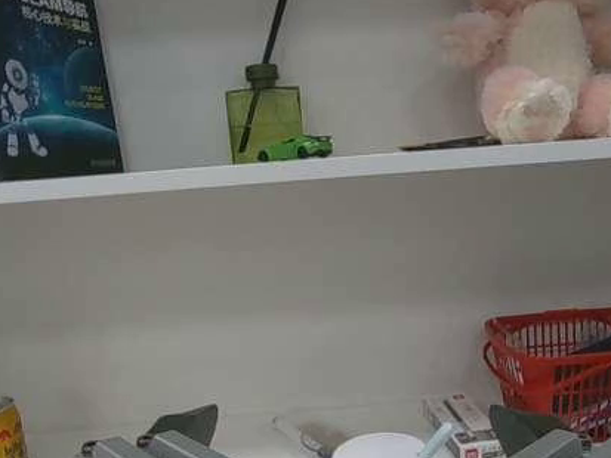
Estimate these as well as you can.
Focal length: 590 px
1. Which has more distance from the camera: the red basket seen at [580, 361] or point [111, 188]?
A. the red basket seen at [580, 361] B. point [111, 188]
A
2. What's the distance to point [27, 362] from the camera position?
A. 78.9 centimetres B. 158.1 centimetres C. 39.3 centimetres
A
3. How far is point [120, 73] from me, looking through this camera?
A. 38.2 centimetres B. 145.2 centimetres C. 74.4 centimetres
C
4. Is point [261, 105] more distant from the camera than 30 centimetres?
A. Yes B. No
A
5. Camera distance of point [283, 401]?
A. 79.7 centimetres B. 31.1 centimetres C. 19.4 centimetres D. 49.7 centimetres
A
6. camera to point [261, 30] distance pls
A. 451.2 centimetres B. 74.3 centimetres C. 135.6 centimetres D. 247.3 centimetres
B
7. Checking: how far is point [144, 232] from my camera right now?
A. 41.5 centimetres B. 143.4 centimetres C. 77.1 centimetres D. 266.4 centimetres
C
